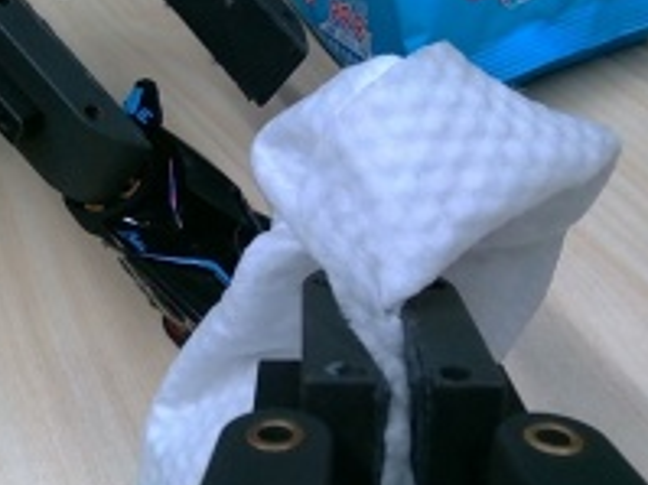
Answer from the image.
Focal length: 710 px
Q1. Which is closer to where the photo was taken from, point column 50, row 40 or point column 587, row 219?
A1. Point column 50, row 40

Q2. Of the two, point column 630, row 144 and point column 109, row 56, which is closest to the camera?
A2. Point column 630, row 144

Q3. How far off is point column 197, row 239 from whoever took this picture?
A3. Approx. 167 mm

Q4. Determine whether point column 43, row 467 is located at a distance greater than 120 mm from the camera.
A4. Yes

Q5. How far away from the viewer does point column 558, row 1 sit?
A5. Approx. 230 mm

